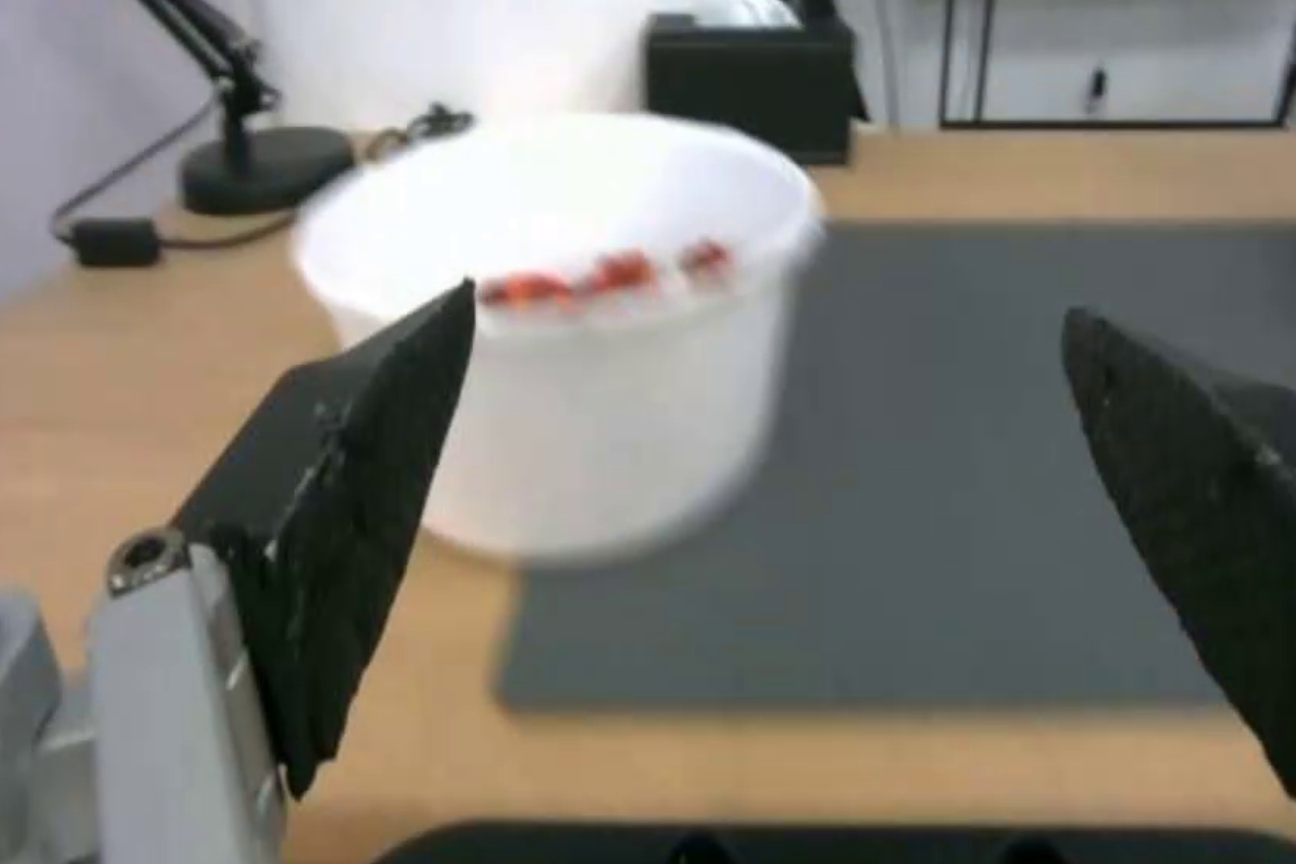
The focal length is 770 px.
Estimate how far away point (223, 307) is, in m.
0.499
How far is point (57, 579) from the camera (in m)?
0.312
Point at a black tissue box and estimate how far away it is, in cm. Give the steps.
Pixel: (783, 86)
Edge pixels: (646, 87), (857, 91)
Size in the image = √((857 − 646)² + (91 − 87)²) = 211 px
Actual size ≈ 19.3 cm
Depth = focal length × actual size / size in the image = 770 × 19.3 / 211 = 70.4 cm
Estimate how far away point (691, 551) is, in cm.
32.3
